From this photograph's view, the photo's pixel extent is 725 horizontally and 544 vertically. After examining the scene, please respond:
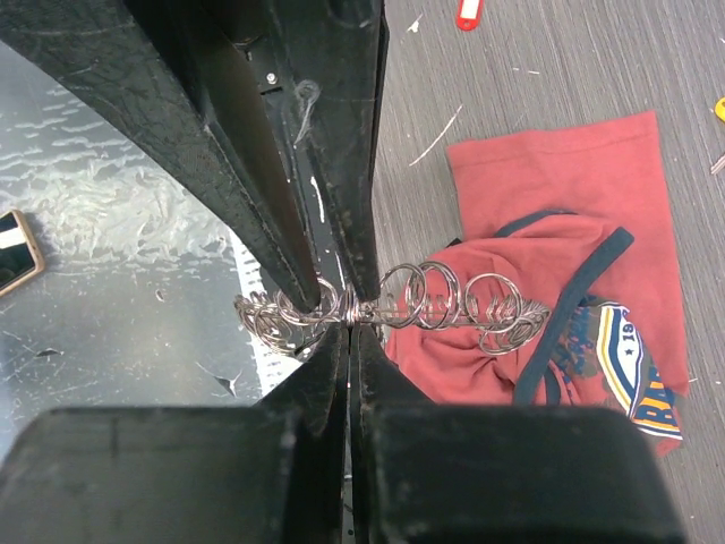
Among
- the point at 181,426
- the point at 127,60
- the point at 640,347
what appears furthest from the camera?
the point at 640,347

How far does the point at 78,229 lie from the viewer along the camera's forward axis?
49.9 centimetres

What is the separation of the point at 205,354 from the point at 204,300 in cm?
5.7

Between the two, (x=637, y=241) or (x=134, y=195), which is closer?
(x=637, y=241)

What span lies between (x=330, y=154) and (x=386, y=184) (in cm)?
37.2

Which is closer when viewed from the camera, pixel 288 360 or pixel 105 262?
pixel 288 360

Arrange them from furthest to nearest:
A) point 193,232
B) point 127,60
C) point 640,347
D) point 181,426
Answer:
point 193,232 > point 640,347 > point 127,60 > point 181,426

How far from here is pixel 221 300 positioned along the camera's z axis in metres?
0.472

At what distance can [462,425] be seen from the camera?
34 mm

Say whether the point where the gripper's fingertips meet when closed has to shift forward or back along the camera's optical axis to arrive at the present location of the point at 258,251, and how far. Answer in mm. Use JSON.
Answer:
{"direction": "back", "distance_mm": 40}

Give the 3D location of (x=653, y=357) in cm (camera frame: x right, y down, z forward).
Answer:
(27.0, 7.3, 40.1)

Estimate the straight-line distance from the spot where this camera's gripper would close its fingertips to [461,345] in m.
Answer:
0.259

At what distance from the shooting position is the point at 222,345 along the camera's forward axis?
0.470 m

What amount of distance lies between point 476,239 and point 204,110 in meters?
0.363

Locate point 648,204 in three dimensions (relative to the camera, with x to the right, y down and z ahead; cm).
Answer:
(27.0, -6.7, 40.7)

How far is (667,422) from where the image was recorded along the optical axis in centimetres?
36.7

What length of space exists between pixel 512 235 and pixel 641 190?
132 mm

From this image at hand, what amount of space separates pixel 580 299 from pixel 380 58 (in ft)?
1.174

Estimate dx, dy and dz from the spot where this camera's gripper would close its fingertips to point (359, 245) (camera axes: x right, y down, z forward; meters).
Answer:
(0.003, -0.025, -0.044)

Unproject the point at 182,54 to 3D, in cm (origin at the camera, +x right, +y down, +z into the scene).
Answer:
(-3.1, -4.0, 7.9)

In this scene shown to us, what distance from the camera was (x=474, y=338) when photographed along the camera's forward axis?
0.380m

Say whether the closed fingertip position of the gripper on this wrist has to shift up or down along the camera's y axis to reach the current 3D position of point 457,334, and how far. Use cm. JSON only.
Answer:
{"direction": "down", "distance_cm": 3.2}

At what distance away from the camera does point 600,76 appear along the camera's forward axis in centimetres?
42.1

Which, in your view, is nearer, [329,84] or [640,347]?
[329,84]

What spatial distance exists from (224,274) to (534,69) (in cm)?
37.4

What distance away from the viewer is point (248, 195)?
97 mm

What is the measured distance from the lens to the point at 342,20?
0.069m
